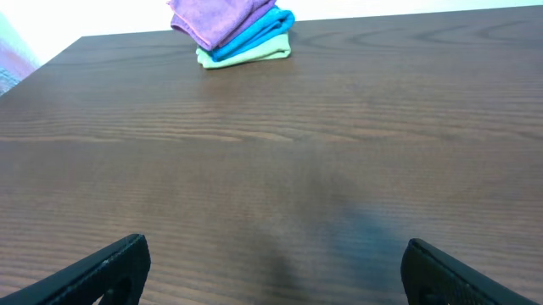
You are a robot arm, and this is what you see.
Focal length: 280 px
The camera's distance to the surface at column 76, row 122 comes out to 398 mm.
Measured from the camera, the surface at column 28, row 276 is 240 mm away.
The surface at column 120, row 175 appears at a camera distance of 313 mm.
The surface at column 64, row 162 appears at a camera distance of 340 mm.
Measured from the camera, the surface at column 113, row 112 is 404 mm away.
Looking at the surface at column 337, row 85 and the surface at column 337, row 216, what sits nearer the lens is the surface at column 337, row 216.
